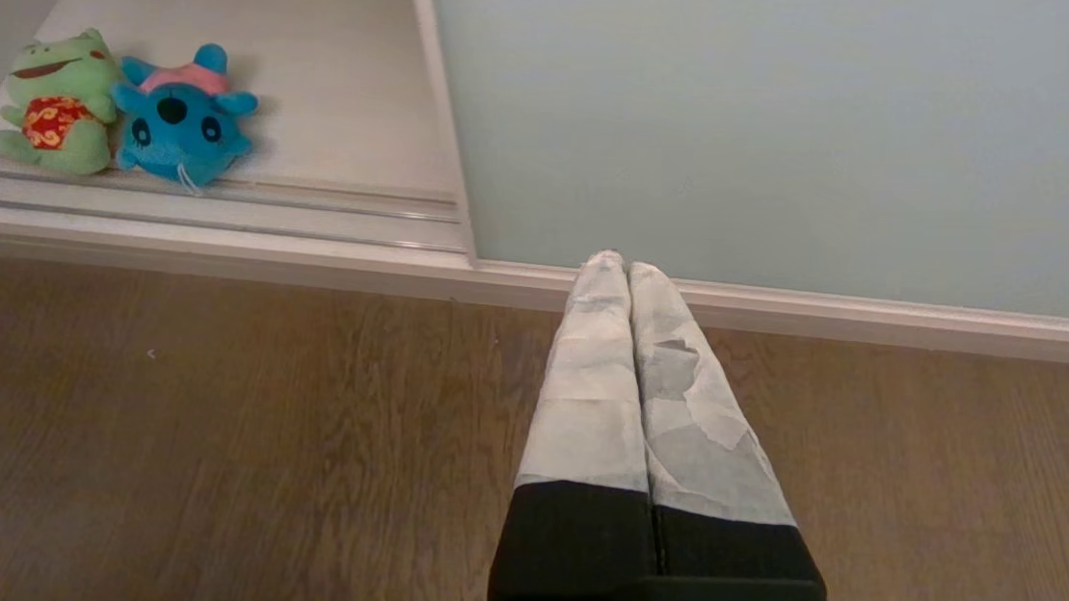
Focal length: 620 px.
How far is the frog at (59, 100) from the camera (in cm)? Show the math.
Physical size ≈ 16.4 cm
Endpoints: (46, 168), (72, 36)
Apparent size = sqrt((72 - 46)^2 + (168 - 36)^2) = 135 px
Depth = focal length * physical size / apparent size = 620 * 16.4 / 135 = 75.3 cm
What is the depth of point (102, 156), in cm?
72.5
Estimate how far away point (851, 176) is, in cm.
55.2
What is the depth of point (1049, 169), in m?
0.534
